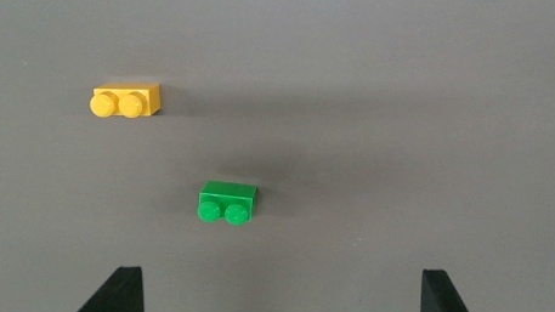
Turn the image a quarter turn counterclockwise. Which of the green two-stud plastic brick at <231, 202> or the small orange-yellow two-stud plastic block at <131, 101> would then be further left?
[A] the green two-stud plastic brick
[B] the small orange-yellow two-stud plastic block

B

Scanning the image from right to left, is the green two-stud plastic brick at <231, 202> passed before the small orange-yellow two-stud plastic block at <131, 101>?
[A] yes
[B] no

A

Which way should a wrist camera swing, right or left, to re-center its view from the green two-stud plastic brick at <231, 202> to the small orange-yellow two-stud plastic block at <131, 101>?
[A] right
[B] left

B

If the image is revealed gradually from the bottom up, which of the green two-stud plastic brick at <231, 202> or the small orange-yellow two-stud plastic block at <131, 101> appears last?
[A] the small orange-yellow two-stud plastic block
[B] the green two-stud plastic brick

A

